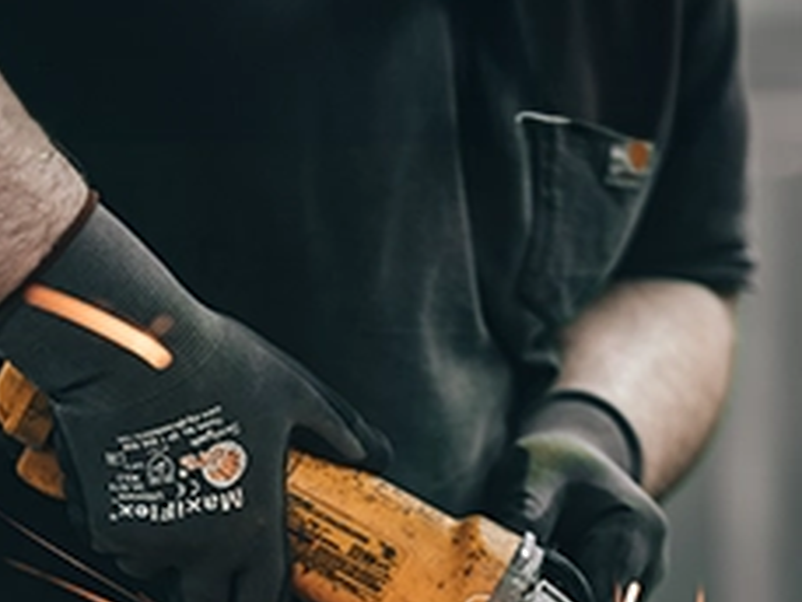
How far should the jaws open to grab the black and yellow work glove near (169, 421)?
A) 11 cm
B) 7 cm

A)

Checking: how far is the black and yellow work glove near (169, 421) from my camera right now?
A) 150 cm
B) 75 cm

A)

